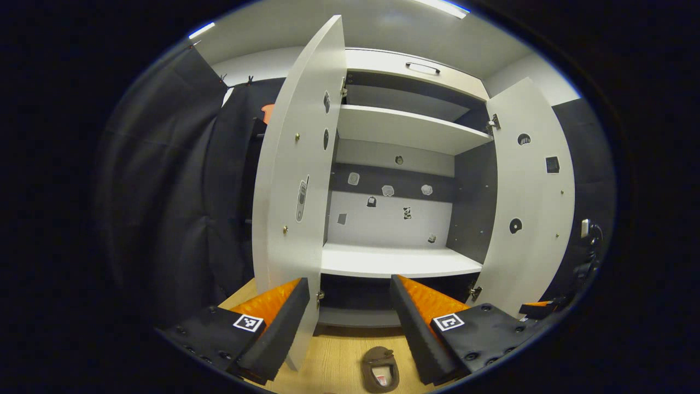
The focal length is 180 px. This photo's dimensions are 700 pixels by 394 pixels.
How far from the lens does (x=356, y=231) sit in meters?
0.687

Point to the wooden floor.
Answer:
[339,355]

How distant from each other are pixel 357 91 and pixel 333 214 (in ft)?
1.827

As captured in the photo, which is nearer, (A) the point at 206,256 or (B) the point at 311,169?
(B) the point at 311,169

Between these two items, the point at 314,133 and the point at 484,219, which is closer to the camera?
the point at 314,133

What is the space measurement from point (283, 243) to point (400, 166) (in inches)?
24.55

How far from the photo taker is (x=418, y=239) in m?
0.694

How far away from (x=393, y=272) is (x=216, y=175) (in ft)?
3.086

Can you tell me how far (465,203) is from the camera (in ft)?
1.873

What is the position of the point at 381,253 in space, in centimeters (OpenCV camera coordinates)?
(10.5, 20.5, 55.2)

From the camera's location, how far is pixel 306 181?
8.61 inches

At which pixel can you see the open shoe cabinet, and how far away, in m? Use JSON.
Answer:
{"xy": [402, 261], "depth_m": 0.478}

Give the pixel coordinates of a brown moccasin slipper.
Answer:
[381,370]

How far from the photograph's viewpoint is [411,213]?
0.690m

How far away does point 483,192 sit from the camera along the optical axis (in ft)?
1.507

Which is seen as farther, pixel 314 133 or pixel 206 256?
pixel 206 256

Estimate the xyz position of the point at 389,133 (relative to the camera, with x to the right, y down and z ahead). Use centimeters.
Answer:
(13.8, -26.3, 56.6)

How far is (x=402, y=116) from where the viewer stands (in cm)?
43.0

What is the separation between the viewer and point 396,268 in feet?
1.355

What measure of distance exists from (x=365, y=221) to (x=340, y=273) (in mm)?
325
